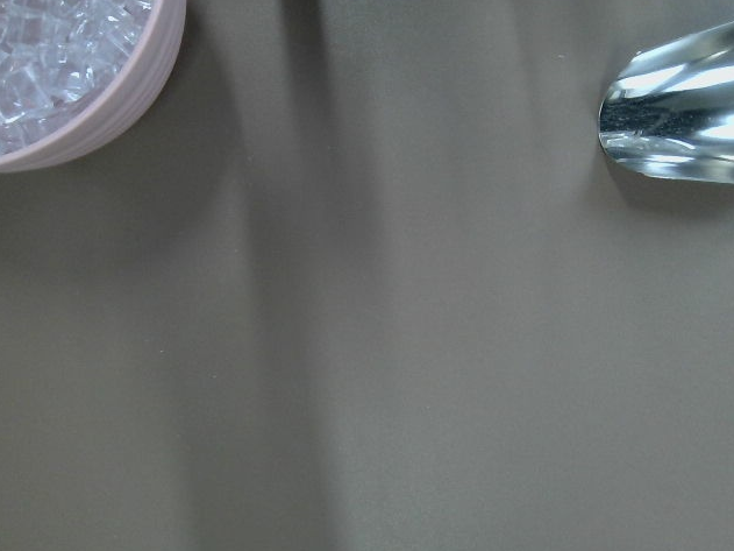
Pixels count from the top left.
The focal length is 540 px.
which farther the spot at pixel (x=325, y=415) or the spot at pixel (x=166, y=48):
The spot at pixel (x=325, y=415)
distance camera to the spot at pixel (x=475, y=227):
0.321 m
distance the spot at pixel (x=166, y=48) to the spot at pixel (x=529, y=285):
0.233 m
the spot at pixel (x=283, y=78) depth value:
0.325 m
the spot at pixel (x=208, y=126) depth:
0.325 m
